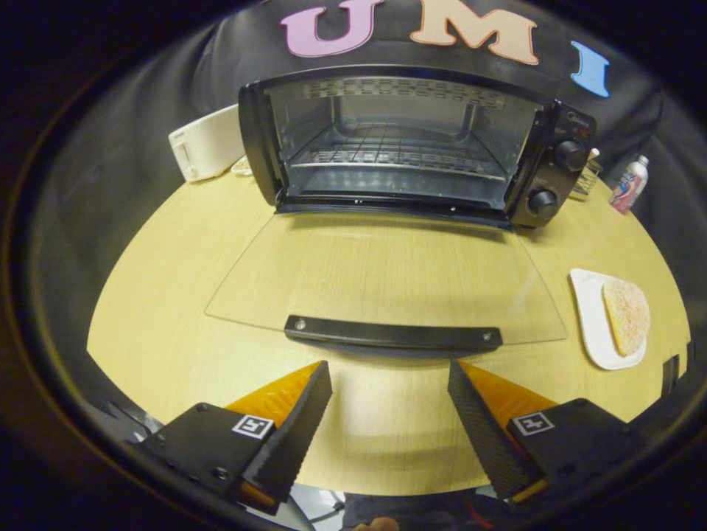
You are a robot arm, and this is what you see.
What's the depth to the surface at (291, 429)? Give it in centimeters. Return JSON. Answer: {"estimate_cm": 7.2}
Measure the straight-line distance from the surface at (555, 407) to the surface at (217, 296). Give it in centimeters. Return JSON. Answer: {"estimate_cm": 27.4}
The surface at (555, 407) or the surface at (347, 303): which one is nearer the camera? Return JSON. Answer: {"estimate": "surface at (555, 407)"}
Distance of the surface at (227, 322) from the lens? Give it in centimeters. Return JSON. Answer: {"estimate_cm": 19.8}
